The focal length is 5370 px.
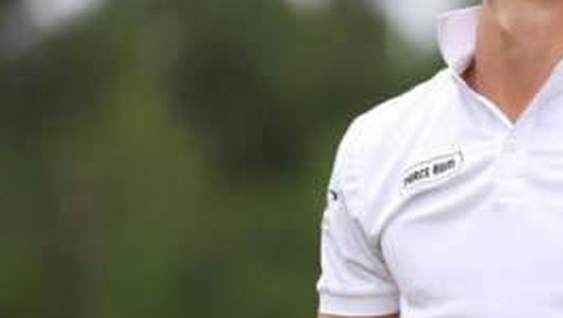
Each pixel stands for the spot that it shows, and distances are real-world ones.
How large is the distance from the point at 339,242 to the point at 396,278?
1.20 feet

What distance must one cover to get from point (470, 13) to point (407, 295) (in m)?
0.72

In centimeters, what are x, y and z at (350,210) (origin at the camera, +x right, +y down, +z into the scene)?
(13, 10, 1043)

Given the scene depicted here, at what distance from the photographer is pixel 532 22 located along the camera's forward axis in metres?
10.1

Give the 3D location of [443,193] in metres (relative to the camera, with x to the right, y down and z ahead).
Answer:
(0.30, 0.07, 10.01)

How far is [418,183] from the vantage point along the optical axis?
1008cm

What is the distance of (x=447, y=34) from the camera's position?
34.5 ft

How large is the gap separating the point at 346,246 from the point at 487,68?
1.55ft

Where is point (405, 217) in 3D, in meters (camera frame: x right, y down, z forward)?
(0.23, 0.11, 10.09)

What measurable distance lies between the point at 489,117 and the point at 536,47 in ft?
0.52

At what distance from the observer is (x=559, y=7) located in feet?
33.2

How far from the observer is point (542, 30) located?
33.1 feet

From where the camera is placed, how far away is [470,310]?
9780mm

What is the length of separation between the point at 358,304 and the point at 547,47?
0.68 metres

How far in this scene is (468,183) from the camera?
9943 millimetres

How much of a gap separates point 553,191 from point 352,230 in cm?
77

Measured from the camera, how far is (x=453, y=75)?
1037 cm

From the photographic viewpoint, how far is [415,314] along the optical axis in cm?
1002
